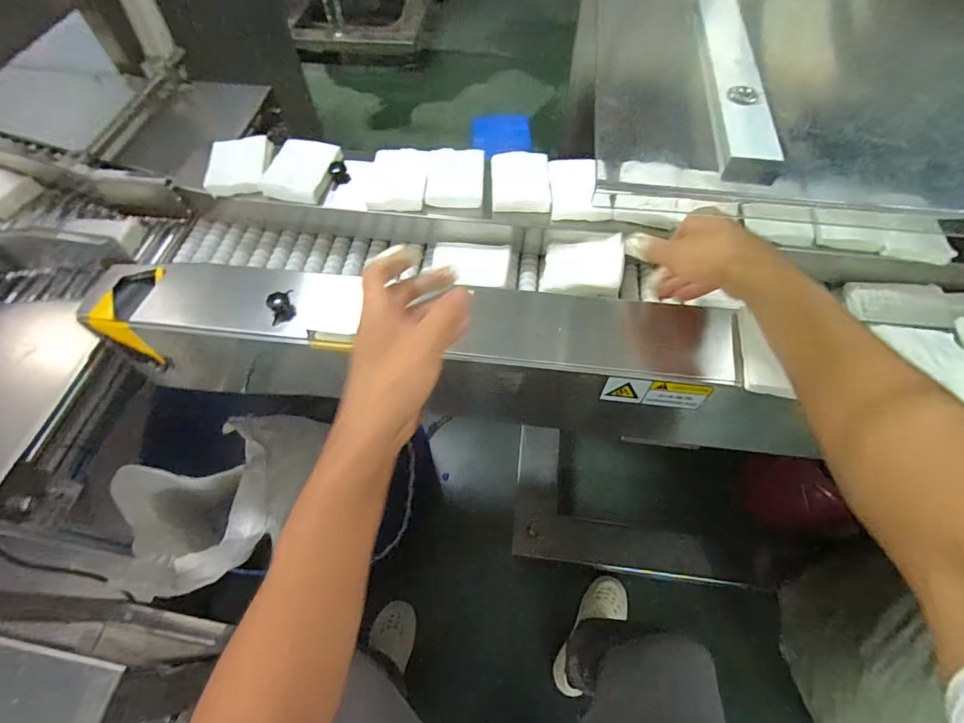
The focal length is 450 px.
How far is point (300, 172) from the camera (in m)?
0.599
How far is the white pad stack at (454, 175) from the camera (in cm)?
59.0
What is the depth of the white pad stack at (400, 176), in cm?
59.7
